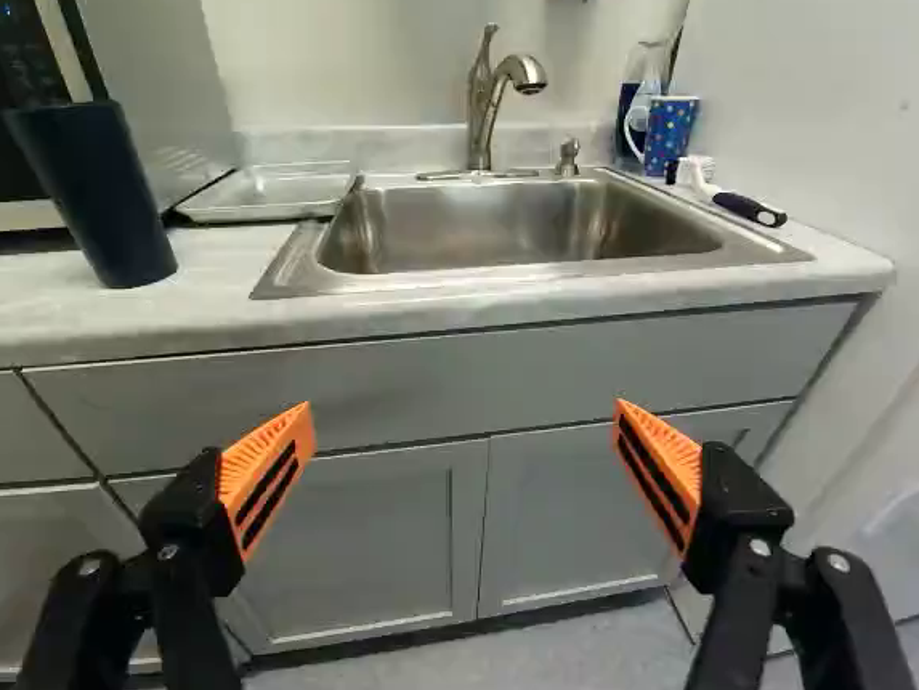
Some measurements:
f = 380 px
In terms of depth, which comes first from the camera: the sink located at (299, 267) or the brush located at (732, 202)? The sink, I think.
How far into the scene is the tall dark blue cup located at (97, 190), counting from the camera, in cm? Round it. The tall dark blue cup located at (97, 190) sits about 34 cm away.
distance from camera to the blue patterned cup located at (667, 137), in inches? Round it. About 30 in from the camera.
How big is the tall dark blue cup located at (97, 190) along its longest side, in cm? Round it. Around 17 cm, longest side.
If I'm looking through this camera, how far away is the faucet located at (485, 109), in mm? Somewhere near 710 mm.
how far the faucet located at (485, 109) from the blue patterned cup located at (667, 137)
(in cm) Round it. I get 37 cm.
